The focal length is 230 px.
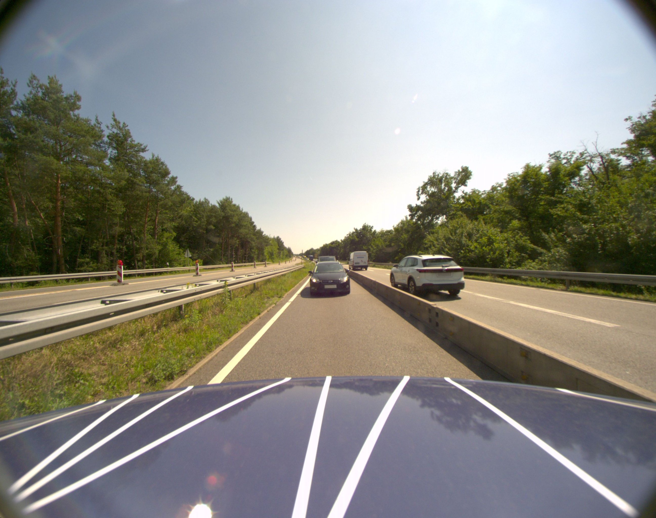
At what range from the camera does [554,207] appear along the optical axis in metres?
22.0

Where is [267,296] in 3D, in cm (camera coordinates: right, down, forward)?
(-265, 150, 992)

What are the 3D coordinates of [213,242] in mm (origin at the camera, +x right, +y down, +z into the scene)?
(-22854, -3823, 45479)

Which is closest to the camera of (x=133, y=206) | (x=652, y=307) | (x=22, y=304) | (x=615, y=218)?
(x=652, y=307)

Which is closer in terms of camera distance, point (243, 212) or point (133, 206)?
point (133, 206)

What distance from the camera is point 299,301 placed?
9510 millimetres

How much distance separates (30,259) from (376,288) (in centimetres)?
2714

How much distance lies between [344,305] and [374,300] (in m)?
1.48

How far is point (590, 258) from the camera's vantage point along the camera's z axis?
36.8ft

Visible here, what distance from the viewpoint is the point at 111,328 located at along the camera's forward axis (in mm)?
3242

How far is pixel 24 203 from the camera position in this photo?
18782 mm

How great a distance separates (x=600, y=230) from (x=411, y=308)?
37.3 feet

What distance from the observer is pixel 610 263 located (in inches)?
436

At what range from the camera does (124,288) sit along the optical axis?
13.3 metres

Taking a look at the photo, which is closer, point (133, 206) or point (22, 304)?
point (22, 304)

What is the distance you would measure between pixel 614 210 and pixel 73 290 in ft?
88.6

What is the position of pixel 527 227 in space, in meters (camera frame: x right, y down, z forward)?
(22.79, -3.99, 26.54)

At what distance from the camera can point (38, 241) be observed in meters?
20.7

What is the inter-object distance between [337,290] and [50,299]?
11844 mm

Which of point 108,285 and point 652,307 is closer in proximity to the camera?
point 652,307

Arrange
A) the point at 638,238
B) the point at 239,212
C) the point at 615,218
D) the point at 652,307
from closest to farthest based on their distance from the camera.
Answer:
the point at 652,307 < the point at 638,238 < the point at 615,218 < the point at 239,212

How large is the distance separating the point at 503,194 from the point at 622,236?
2532 centimetres

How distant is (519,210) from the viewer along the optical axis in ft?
86.7
